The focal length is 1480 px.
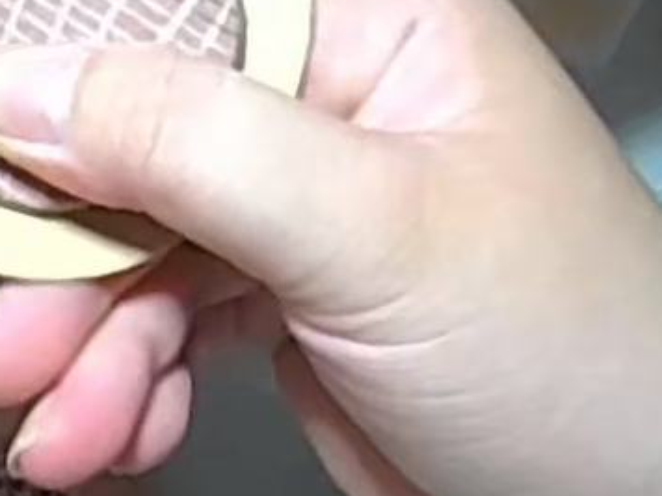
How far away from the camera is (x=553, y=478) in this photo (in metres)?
0.205

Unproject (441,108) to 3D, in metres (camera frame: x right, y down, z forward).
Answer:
(0.015, -0.019, 0.210)

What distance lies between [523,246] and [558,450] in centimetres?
2.8

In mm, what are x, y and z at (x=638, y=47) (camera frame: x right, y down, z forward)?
(80, -53, 408)

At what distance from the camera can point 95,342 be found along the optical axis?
0.208 meters

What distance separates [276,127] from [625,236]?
50 millimetres

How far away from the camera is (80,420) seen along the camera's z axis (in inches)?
8.02

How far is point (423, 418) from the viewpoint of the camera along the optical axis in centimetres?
20.0

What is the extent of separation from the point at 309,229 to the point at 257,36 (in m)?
0.036

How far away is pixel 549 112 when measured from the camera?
0.211m

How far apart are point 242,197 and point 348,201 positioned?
0.54 inches

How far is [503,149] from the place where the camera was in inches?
8.08

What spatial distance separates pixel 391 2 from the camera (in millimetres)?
215

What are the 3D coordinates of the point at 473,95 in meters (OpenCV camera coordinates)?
(0.019, -0.021, 0.210)

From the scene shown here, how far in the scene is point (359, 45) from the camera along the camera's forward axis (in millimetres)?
213

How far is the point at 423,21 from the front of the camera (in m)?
0.214
